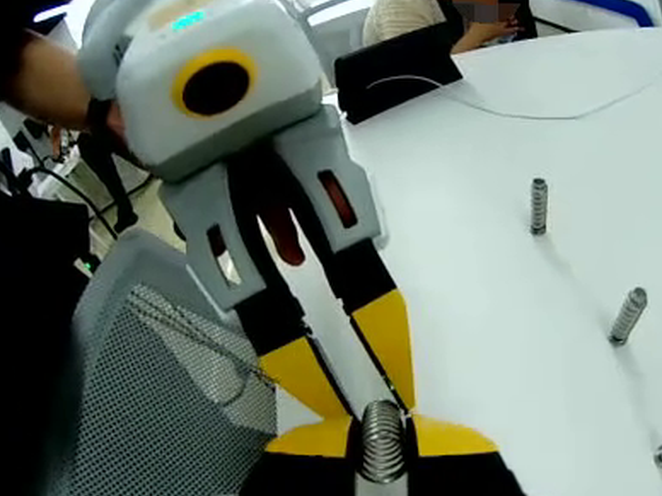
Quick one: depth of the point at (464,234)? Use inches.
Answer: 12.9 in
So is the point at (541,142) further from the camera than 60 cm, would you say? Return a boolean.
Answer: false
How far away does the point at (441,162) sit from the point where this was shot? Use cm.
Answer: 41.8 cm
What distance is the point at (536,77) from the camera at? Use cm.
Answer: 49.7 cm
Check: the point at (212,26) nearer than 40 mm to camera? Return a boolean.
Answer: false
